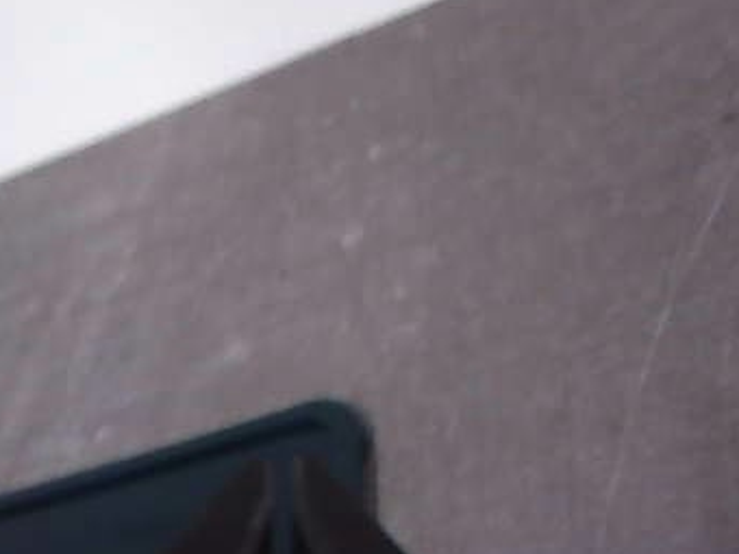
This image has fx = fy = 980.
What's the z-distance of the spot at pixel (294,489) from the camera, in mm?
113 millimeters

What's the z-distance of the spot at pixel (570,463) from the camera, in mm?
349 millimeters

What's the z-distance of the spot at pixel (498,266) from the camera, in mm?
448 millimeters

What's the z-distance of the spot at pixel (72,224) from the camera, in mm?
657 millimeters

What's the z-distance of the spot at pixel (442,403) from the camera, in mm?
395 millimeters

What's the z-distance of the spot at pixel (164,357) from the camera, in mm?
491 millimeters

